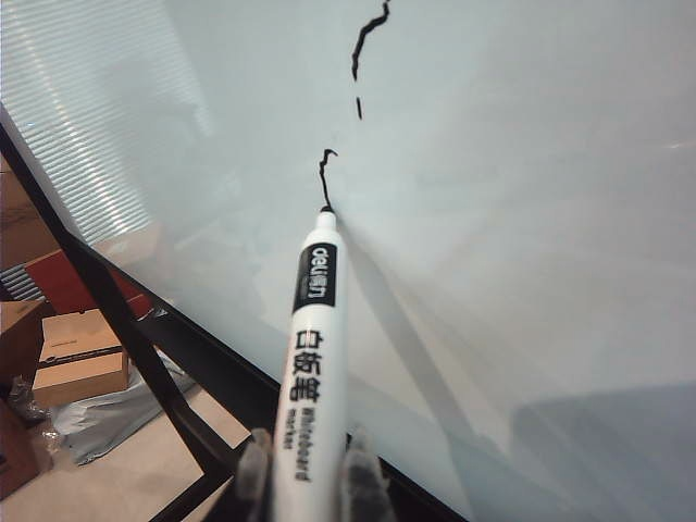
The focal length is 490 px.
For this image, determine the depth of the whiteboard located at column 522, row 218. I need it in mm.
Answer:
118
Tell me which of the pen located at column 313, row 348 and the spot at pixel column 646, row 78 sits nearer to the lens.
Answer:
spot at pixel column 646, row 78
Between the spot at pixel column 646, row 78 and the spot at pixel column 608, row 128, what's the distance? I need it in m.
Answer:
0.01
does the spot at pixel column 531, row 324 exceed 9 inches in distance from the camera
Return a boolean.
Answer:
false
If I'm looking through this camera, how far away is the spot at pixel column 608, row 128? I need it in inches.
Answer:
4
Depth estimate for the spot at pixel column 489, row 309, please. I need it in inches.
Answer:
6
